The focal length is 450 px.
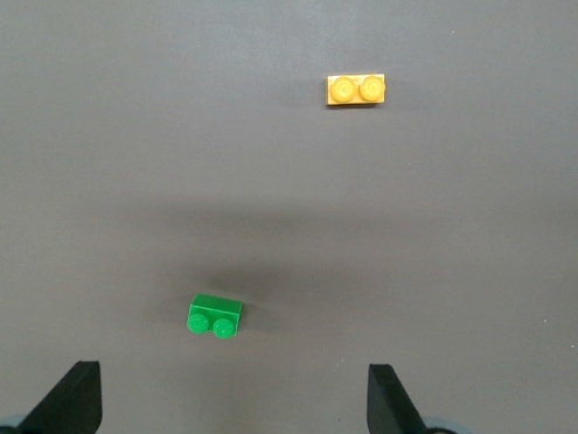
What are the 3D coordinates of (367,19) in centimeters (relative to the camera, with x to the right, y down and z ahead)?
(9.0, -22.8, 51.6)

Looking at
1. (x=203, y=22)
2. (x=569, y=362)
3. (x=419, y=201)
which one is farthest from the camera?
(x=569, y=362)

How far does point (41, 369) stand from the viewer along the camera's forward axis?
2.029ft

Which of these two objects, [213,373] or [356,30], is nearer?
[356,30]

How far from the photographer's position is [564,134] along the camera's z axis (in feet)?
1.800

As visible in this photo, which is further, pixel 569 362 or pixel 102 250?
pixel 569 362

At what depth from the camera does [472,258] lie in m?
0.584

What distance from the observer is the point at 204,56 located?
0.523 meters

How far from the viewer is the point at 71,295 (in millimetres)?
593

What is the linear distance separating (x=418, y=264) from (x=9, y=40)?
1.875 feet

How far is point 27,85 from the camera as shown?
20.74 inches

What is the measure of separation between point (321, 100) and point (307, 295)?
0.248 meters

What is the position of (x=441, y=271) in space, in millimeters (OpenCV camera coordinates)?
(194, 69, 588)

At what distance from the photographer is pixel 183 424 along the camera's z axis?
64.0cm

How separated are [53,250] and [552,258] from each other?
64.0cm

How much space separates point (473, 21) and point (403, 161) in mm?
176

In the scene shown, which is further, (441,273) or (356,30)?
(441,273)

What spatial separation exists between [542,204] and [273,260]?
33.8cm

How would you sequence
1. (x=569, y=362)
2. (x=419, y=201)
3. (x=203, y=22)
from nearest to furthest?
(x=203, y=22)
(x=419, y=201)
(x=569, y=362)

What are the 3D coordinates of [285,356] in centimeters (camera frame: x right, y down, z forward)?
(-0.5, 18.7, 61.6)

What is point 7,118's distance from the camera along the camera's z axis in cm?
53.6

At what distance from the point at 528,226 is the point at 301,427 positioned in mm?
403

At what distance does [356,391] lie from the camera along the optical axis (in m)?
0.629
